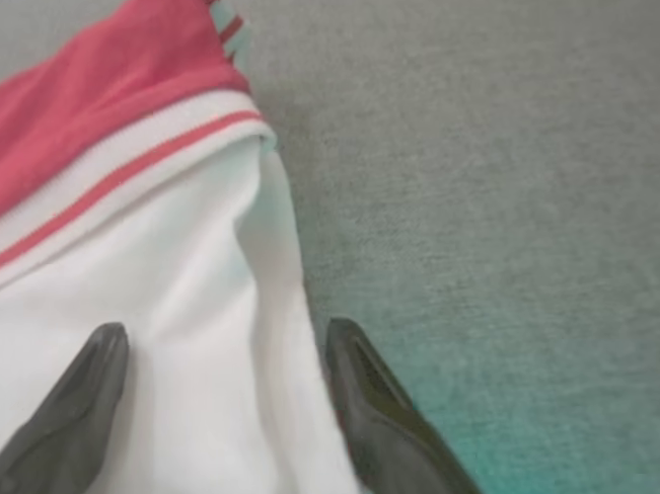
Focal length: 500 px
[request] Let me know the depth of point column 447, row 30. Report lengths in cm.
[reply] Its depth is about 18.2 cm.
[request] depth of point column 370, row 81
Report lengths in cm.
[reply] Close to 16.5 cm.
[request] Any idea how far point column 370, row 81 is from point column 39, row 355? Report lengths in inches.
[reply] About 4.9 in.
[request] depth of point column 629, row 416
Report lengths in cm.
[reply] About 10.4 cm.
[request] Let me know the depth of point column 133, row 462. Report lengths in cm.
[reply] Around 8.4 cm.
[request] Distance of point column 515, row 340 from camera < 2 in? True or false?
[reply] False
